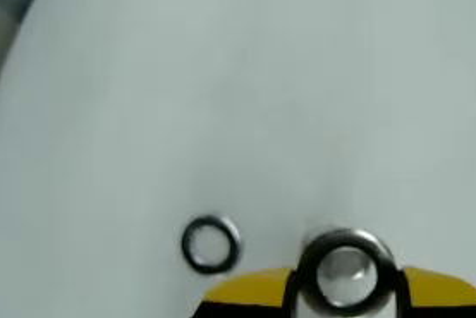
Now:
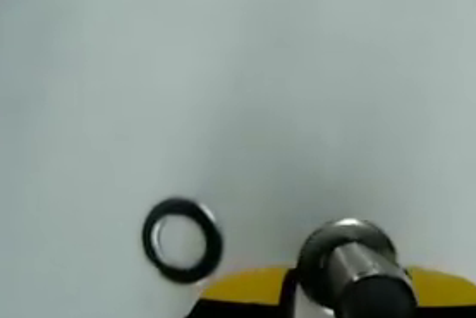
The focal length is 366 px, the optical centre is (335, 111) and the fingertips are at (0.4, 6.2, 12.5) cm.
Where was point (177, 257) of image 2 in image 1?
[207, 257]
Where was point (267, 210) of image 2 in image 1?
[274, 223]
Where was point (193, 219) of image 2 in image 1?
[219, 228]
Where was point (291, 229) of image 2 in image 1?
[292, 236]
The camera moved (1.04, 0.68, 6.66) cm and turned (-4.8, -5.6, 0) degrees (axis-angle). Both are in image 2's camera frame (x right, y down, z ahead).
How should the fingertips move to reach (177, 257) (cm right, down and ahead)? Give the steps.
Match in image 1: (207, 257)
Lens distortion: large, but it mostly cancels out here
Corrected for the turn = (207, 257) rotated by (4.8, 5.6, 0) degrees = (249, 219)
Parallax in x = 249 - 177 = 72 px
Pixels from centre = 249 - 335 = -86 px
Depth = (focal length * move right - pixels from centre * move ahead) / parallax = (366 * 1.04 - (-86) * 6.66) / 72 = (380.64 - (-572.76)) / 72 = 953.4 / 72 = 13.2 cm
Right of the camera ~ -6.5 cm
Down from the camera ~ 6.1 cm
From the fingertips = (right, down, depth) - fingertips = (-6.5, 6.1, 13.2) - (0.4, 6.2, 12.5) = (-6.9, -0.1, 0.7) cm
Would the fingertips close on that exact spot? no
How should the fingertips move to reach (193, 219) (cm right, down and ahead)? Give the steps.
Match in image 1: (219, 228)
Lens distortion: large, but it mostly cancels out here
Corrected for the turn = (219, 228) rotated by (4.8, 5.6, 0) degrees = (259, 193)
Parallax in x = 259 - 193 = 66 px
Pixels from centre = 259 - 335 = -76 px
Depth = (focal length * move right - pixels from centre * move ahead) / parallax = (366 * 1.04 - (-76) * 6.66) / 66 = (380.64 - (-506.16)) / 66 = 886.8 / 66 = 13.4 cm
Right of the camera ~ -5.7 cm
Down from the camera ~ 4.3 cm
From the fingertips = (right, down, depth) - fingertips = (-5.7, 4.3, 13.4) - (0.4, 6.2, 12.5) = (-6.1, -1.9, 0.9) cm
Would the fingertips close on that exact spot? no
